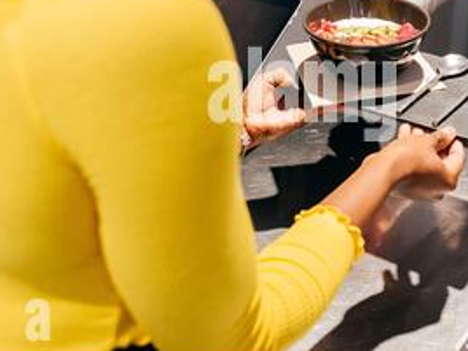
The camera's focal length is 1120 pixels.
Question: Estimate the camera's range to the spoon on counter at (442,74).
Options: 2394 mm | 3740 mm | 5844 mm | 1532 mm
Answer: 1532 mm

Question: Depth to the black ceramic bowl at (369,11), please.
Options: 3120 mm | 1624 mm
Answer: 1624 mm

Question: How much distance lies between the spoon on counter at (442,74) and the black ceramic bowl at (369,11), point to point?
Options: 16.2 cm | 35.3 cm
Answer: 16.2 cm

